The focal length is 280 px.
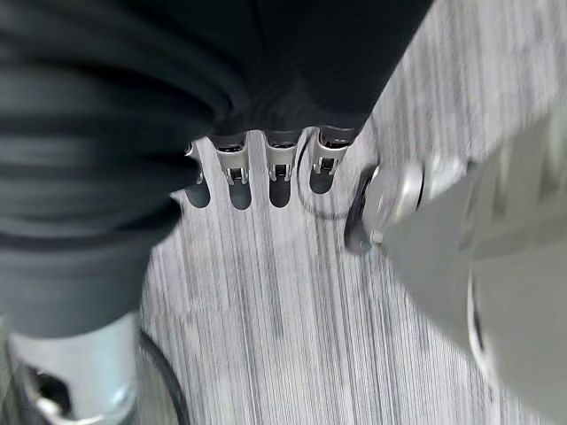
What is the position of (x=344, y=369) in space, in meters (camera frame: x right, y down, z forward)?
(0.173, 0.337, 0.660)

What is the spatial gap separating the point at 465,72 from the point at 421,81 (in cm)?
8.9

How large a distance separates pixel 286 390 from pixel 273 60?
2.466 ft

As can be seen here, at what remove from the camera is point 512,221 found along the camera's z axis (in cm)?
10.1

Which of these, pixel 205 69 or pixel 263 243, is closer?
pixel 205 69

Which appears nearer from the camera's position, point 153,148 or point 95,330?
point 153,148

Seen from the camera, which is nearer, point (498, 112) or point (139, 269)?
point (139, 269)

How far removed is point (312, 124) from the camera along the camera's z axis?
0.09 meters

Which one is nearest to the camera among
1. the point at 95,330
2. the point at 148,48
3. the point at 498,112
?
the point at 148,48

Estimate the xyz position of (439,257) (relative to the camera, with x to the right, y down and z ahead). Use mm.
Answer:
(93, 17, 154)

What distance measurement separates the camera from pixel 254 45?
56mm

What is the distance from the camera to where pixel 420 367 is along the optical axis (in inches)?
25.23

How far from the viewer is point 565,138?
0.08 m

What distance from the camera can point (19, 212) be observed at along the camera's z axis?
0.07 metres

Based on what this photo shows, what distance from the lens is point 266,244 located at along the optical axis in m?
0.65

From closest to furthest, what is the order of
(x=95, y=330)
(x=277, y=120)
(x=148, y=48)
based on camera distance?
(x=148, y=48)
(x=277, y=120)
(x=95, y=330)

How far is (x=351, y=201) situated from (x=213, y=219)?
0.32 m

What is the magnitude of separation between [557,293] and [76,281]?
15.5 cm

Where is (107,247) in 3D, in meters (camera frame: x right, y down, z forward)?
(-0.048, 0.006, 0.083)

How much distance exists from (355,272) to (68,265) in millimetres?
610

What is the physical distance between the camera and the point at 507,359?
11.0 cm

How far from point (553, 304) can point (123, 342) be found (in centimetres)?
15.9

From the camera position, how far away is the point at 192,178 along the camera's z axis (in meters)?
0.08
